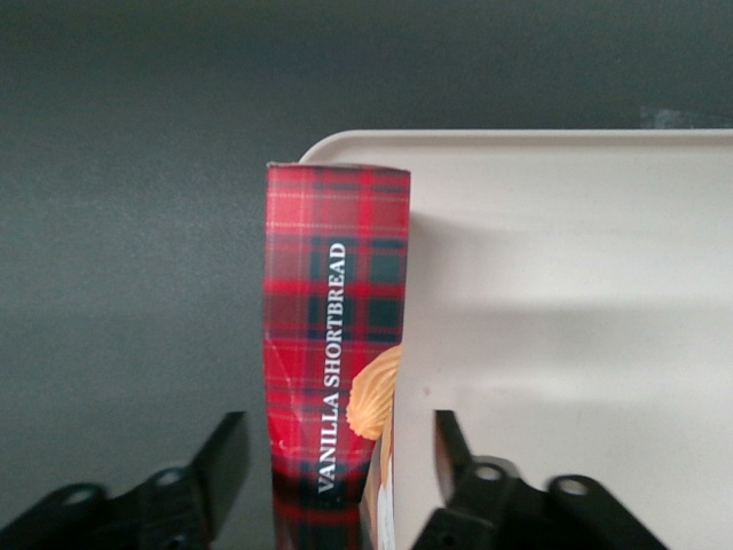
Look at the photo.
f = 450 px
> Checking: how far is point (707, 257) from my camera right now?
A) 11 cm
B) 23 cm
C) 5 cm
B) 23 cm
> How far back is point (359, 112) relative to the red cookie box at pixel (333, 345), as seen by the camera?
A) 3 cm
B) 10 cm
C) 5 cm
B) 10 cm
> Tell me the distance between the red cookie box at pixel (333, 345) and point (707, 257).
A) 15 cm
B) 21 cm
B) 21 cm
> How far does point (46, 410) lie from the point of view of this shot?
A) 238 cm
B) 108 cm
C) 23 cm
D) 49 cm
C) 23 cm
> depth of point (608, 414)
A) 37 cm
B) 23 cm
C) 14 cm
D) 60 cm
B) 23 cm
